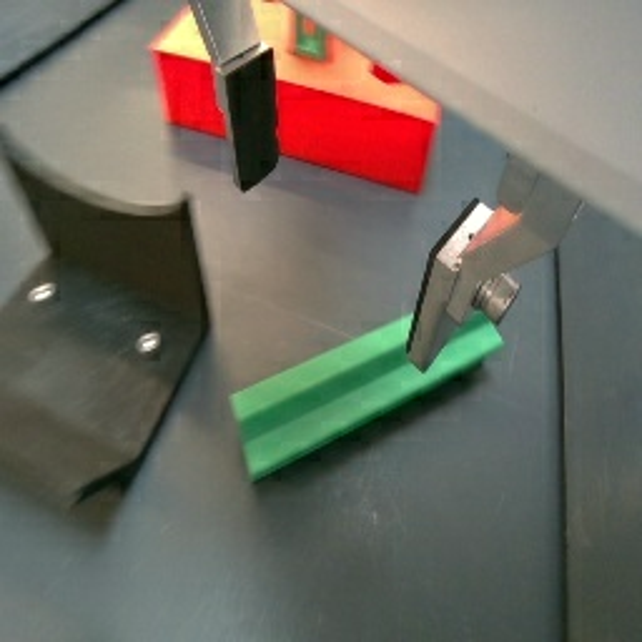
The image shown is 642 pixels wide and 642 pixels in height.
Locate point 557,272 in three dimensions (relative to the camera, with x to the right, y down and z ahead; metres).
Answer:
(0.178, -0.027, 0.283)

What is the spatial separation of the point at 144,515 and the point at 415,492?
0.14 m

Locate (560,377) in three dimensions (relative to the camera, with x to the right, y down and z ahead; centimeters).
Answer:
(15.2, 2.6, 23.8)

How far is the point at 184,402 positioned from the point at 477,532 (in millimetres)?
162

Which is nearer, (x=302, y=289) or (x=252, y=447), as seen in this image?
(x=252, y=447)

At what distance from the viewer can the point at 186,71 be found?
317 mm

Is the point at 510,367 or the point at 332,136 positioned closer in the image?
the point at 510,367

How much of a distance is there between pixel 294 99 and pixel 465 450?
22.6cm

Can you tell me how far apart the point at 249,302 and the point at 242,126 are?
11.0 cm

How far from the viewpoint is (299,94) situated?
0.30 m

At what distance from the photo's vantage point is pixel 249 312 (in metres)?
0.25

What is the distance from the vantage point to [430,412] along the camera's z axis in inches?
8.78

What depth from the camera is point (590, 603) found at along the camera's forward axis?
0.17 metres

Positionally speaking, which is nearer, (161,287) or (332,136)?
(161,287)

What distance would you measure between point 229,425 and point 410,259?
0.15 meters

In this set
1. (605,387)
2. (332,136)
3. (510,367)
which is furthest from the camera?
(332,136)

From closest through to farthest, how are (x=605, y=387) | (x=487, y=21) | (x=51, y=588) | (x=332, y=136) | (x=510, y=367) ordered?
1. (x=487, y=21)
2. (x=51, y=588)
3. (x=605, y=387)
4. (x=510, y=367)
5. (x=332, y=136)

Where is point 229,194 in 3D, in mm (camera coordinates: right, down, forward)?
(-66, -75, 307)

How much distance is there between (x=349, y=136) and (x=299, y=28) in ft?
0.25

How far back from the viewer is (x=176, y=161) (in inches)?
12.75

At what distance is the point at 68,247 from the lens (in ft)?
0.80

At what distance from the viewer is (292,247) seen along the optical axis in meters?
0.28

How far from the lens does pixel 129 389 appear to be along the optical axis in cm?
21.2
